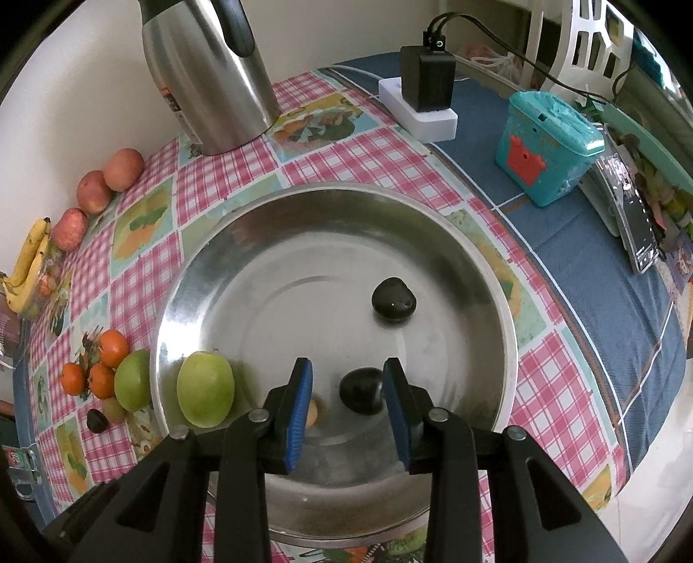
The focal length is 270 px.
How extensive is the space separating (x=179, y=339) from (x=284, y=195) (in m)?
0.132

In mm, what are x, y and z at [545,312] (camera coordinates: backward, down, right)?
(-155, 10, 147)

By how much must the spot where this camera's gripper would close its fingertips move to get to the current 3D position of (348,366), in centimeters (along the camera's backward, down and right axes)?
(-3.6, 0.7, 0.1)

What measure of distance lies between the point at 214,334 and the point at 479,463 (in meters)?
0.186

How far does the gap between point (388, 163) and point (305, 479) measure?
10.26 inches

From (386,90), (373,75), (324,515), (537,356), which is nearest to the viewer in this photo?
(324,515)

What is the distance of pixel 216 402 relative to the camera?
14.1cm

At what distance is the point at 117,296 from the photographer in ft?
0.718

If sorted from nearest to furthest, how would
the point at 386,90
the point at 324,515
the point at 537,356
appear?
the point at 324,515, the point at 537,356, the point at 386,90

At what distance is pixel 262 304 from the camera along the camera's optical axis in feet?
0.616

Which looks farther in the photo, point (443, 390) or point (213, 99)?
point (213, 99)

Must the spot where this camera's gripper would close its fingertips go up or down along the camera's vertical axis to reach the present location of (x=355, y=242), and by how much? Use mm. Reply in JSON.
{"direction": "up", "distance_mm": 76}

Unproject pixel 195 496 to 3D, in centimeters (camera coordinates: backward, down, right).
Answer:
(-4.9, 5.5, -4.1)

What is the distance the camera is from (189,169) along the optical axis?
0.273m

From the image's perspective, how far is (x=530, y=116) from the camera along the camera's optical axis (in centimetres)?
13.0

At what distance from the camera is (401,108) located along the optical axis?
0.222 metres

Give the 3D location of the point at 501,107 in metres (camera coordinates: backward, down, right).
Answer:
(-0.246, -0.261, 0.214)

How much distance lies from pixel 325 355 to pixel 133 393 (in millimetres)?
158

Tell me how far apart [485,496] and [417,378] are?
0.098 meters

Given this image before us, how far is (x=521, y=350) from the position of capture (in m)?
0.150

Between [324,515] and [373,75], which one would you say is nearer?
[324,515]

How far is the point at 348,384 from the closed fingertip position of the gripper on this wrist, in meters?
0.018

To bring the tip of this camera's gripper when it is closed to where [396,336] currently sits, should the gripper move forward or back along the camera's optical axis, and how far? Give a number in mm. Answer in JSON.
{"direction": "forward", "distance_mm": 38}

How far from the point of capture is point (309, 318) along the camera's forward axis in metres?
0.180

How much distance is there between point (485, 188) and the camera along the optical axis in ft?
0.652

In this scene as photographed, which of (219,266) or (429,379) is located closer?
(429,379)

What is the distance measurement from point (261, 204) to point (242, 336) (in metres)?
0.098
